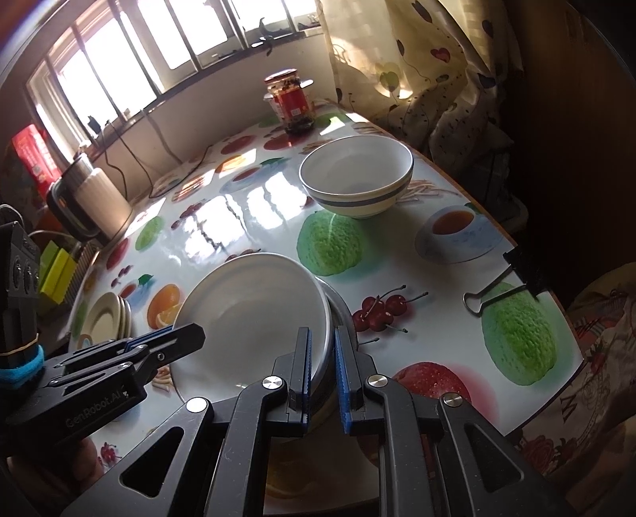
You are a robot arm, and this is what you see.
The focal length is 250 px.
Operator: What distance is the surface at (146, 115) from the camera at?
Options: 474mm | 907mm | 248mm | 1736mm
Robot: 474mm
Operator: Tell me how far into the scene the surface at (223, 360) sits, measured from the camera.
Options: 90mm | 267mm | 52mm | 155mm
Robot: 155mm
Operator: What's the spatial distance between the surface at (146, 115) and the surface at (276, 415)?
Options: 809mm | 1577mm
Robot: 809mm
